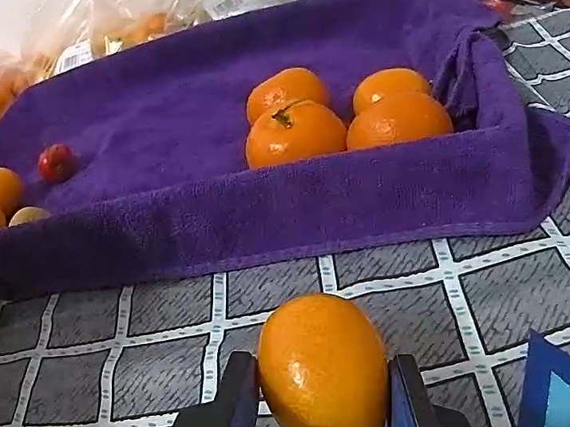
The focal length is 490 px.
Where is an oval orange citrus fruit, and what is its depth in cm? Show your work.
Pixel: (323, 378)
Edges: (259, 381), (388, 377)
Size in the image = sqrt((388 - 259)^2 + (381 - 377)^2) = 129 px
True size ≈ 3.0 cm
Distance from the camera = focal length * true size / size in the image = 490 * 3.0 / 129 = 11.4 cm
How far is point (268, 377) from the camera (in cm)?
10.9
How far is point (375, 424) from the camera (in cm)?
10.6
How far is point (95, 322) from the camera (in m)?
0.19
